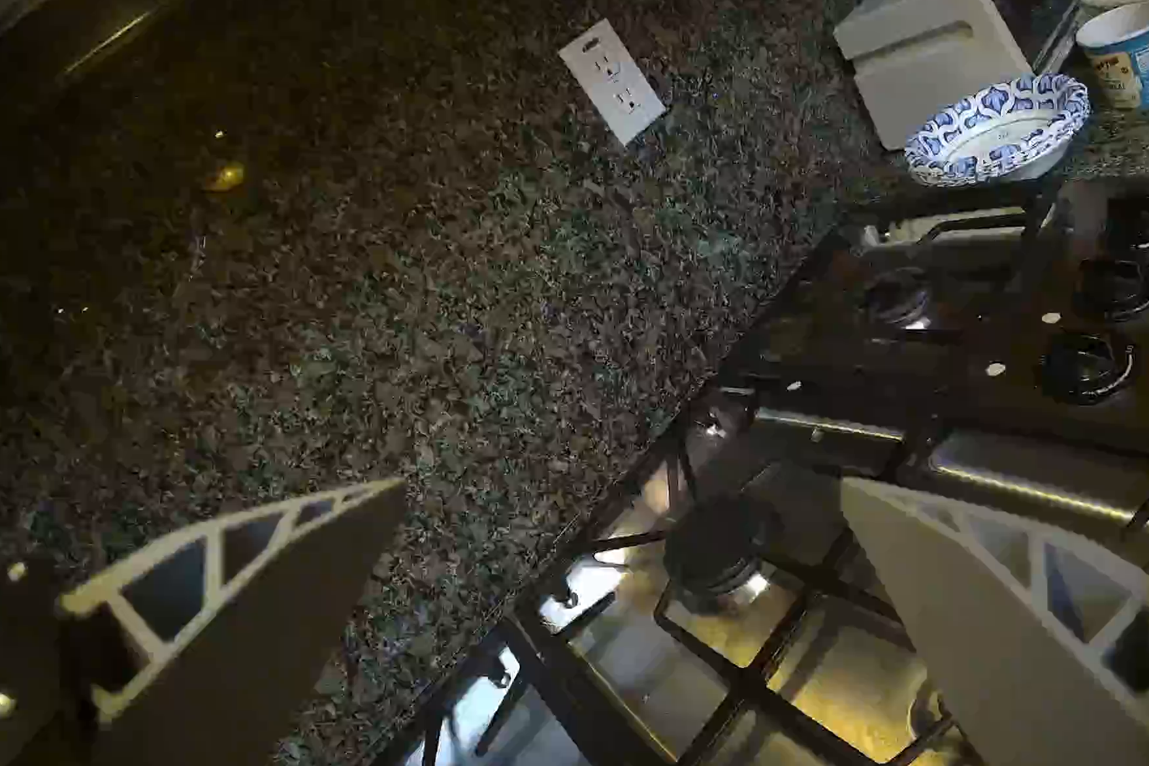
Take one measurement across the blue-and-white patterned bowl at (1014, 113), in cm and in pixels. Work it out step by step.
Real size ≈ 17.7 cm
Edges: (908, 141), (1086, 120)
Size in the image = √((1086 - 908)² + (141 - 120)²) = 179 px
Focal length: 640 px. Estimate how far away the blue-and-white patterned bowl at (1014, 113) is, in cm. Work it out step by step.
Distance = focal length · real size / size in the image = 640 · 17.7 / 179 = 63.3 cm
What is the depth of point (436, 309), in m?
0.55
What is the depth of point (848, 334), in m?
0.56
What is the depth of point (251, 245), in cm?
47.4
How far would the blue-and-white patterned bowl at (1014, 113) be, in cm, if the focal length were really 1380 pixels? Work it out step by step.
Distance = focal length · real size / size in the image = 1380 · 17.7 / 179 = 136.5 cm
